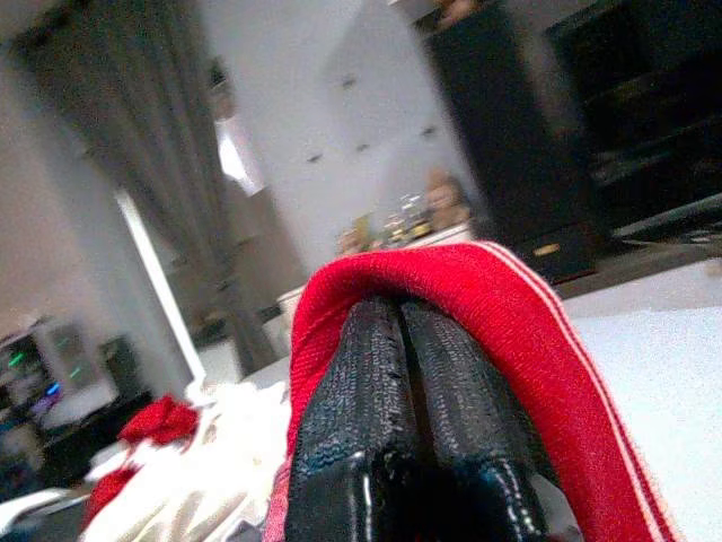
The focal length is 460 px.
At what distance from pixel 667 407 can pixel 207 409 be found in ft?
2.546

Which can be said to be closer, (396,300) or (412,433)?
(412,433)

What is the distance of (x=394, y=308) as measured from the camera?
0.092 meters

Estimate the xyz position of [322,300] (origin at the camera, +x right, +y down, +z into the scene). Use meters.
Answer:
(-0.009, 0.008, 0.106)

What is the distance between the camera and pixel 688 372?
1.554 ft

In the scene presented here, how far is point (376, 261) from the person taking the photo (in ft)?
0.314

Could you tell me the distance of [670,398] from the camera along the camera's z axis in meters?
0.443

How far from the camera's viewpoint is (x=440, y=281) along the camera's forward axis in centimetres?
8.5

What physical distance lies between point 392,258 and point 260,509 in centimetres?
48.3

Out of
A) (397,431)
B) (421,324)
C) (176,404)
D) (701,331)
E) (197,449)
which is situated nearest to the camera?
(397,431)

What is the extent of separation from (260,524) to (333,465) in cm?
50.4

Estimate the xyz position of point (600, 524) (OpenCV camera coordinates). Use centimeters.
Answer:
(3.7, 4.0, 7.0)

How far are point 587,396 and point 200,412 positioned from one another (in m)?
0.950

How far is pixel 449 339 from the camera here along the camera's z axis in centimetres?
7.6

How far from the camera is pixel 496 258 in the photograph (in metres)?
0.097

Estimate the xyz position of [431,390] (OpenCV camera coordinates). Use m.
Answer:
(0.010, 0.018, 0.067)

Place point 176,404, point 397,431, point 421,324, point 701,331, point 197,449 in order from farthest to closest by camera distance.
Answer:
point 176,404 > point 197,449 > point 701,331 > point 421,324 > point 397,431

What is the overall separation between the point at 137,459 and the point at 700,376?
2.764 feet

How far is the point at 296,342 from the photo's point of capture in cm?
11.5

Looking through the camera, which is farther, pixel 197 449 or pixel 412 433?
pixel 197 449

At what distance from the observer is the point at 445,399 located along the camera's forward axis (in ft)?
0.211
